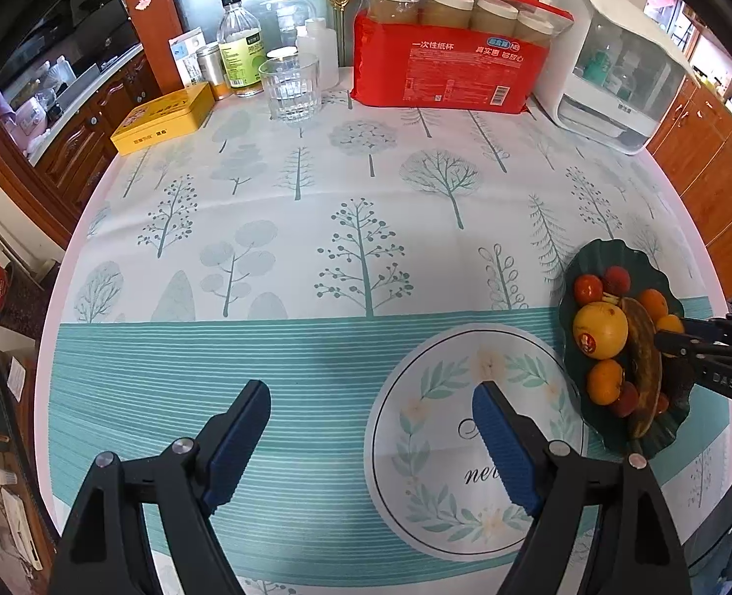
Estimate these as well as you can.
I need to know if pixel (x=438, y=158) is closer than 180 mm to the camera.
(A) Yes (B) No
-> B
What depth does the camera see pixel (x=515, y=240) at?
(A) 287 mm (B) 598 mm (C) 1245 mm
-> A
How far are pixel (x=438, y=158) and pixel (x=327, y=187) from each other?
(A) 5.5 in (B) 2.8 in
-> A
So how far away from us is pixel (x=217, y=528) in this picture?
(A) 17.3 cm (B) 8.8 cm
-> A
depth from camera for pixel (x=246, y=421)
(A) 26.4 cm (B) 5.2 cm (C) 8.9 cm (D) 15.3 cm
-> C
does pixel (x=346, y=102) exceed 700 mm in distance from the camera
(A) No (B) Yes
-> A
